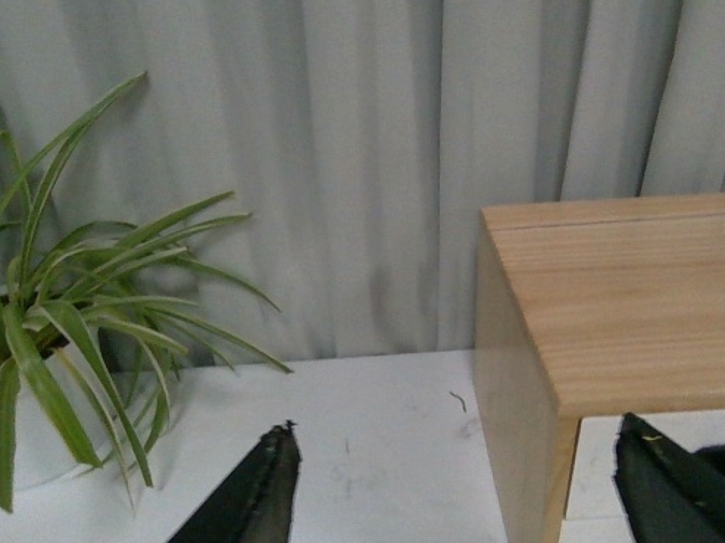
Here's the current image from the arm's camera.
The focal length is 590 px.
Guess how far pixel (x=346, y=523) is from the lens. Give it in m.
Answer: 0.478
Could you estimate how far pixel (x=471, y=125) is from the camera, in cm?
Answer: 51.9
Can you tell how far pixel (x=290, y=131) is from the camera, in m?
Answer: 0.548
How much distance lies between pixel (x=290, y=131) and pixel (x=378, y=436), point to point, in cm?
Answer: 30.0
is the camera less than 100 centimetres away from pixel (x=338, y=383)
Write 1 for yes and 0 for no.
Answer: 1
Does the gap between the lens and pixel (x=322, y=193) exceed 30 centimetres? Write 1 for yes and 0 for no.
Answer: 1
